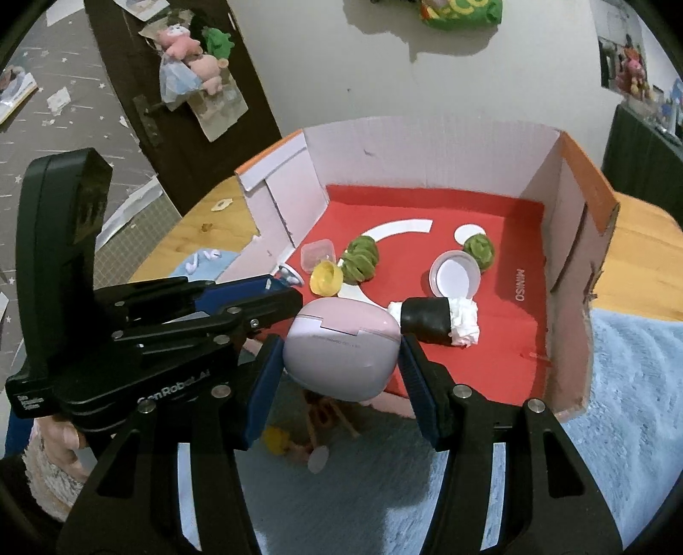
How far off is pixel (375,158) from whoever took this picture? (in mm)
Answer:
Roughly 265 mm from the viewpoint.
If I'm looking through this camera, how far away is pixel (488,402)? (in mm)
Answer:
Pixel (488,402) sits about 66 mm away.
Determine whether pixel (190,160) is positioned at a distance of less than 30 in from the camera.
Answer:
No
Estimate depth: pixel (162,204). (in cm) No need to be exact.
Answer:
Looks like 89 cm.
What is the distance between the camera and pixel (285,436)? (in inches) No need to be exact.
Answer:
Somewhere near 6 in.
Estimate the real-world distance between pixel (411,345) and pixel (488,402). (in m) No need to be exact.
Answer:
approx 0.04 m
